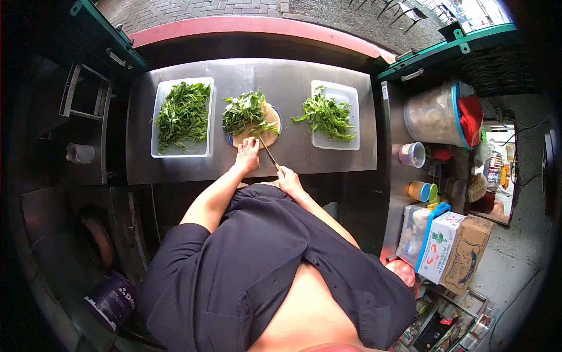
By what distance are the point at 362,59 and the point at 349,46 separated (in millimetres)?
281

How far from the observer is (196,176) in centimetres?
83.5

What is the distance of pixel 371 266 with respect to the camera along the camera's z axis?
0.25 meters

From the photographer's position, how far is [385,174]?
1.01m

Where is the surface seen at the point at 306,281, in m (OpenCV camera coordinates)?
(0.031, 0.138, 0.205)

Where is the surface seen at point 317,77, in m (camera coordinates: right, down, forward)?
(0.188, -0.535, 0.868)

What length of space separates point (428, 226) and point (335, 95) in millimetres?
924

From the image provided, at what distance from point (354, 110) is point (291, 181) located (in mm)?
571

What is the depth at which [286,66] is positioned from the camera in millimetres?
812

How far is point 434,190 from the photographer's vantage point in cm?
92.5

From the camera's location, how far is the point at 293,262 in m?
0.22

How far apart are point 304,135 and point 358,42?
758mm

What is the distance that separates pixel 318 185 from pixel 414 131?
0.99 m

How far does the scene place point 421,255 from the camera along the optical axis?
781 millimetres

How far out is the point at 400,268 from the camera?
92.1 cm

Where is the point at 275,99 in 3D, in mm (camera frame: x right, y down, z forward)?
(-35, -353, 789)

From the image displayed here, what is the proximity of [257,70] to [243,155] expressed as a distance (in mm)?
436

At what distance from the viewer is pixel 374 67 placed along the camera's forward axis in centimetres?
107.8
